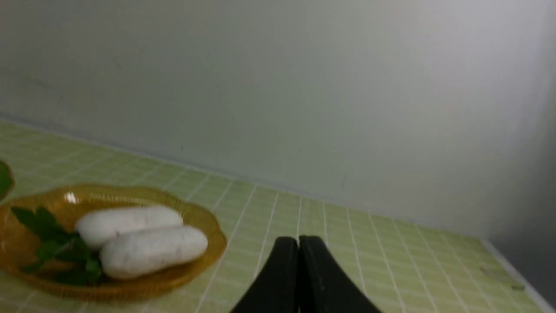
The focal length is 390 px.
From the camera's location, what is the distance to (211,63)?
0.683 m

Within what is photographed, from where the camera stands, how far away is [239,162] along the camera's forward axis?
735 mm

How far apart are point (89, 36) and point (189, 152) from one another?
260mm

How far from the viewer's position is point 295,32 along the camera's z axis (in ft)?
2.158

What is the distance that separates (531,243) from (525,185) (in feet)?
0.402

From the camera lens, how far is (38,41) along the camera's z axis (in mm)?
693

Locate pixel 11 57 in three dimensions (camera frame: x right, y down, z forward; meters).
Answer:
(-0.492, -0.190, 0.705)

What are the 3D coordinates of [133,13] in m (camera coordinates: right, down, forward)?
(-0.258, -0.254, 0.668)

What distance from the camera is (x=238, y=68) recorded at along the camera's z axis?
68.2 centimetres

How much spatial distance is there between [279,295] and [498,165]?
73.1cm

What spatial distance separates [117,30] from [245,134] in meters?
0.280

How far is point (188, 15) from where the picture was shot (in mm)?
662

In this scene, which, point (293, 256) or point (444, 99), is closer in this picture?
point (293, 256)

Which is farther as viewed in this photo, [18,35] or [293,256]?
[18,35]

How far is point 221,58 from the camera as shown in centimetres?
67.8

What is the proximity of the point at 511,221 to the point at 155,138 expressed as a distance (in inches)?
26.86

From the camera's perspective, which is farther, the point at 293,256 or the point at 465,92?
the point at 465,92

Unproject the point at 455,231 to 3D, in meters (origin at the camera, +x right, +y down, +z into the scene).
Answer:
(0.320, 0.128, 0.748)

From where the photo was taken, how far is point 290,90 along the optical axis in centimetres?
68.7

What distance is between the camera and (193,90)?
69.9cm

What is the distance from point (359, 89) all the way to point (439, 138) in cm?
16.7
